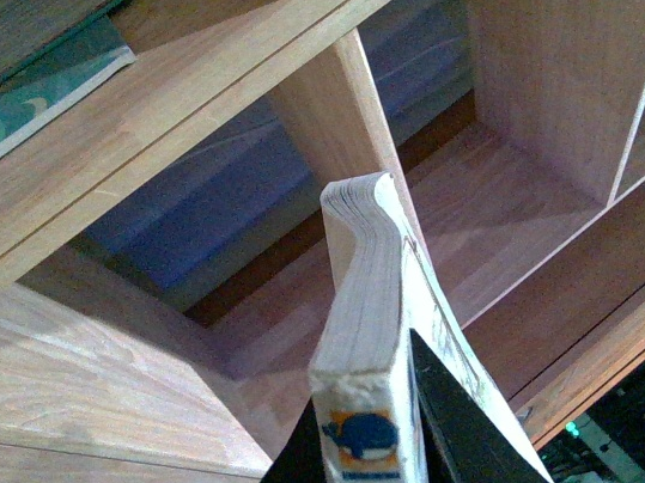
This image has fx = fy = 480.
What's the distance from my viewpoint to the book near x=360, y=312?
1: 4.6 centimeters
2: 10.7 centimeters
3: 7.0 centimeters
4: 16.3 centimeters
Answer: 3
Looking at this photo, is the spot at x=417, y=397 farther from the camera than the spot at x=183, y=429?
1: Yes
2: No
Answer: 2
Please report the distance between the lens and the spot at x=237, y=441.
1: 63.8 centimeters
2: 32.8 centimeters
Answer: 1
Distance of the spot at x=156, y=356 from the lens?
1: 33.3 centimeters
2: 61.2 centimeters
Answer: 2
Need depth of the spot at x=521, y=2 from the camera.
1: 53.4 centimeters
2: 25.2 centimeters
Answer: 1
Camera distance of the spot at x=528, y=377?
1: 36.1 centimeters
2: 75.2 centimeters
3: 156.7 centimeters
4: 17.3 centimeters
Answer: 2
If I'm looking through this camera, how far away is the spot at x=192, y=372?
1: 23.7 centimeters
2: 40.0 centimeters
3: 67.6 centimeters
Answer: 3
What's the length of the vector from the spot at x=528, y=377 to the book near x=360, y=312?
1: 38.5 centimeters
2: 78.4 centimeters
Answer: 2
